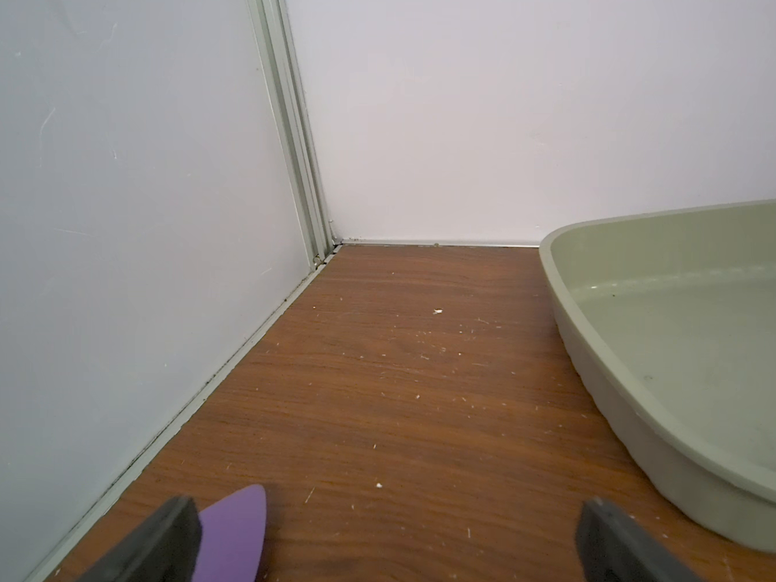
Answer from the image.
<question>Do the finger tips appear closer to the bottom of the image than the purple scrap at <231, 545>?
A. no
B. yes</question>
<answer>A</answer>
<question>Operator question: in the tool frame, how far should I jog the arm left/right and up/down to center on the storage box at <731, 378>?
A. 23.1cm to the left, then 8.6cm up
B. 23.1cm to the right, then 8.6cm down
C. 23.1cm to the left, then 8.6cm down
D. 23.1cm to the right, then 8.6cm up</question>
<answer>B</answer>
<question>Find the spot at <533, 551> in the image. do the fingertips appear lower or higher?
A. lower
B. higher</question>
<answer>B</answer>
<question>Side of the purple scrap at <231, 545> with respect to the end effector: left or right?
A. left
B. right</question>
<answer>A</answer>
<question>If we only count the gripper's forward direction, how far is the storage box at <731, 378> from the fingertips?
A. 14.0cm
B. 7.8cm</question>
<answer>A</answer>
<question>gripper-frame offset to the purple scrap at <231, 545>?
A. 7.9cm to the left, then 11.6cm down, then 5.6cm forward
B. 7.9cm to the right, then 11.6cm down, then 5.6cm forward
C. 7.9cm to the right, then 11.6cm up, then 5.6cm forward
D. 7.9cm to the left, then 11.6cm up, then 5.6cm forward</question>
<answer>A</answer>
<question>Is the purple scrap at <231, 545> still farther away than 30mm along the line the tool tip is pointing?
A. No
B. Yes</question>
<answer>B</answer>
